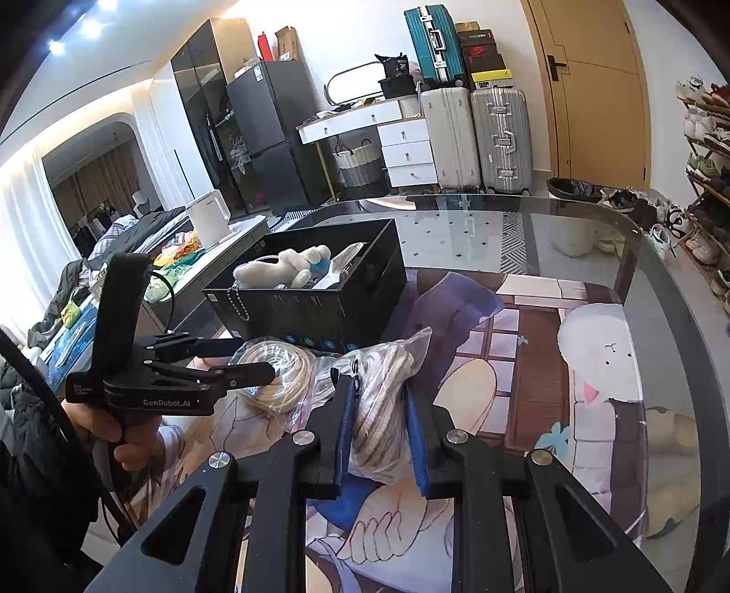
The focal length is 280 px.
the printed cartoon mat at x=524, y=365 depth (cm) ... 19
pixel x=330, y=86 distance from lens (cm) ... 175
pixel x=529, y=401 camera depth (cm) ... 17
pixel x=424, y=514-pixel x=270, y=165 closer to camera ... pixel x=424, y=514
viewer distance to pixel x=293, y=473 (cm) ... 6
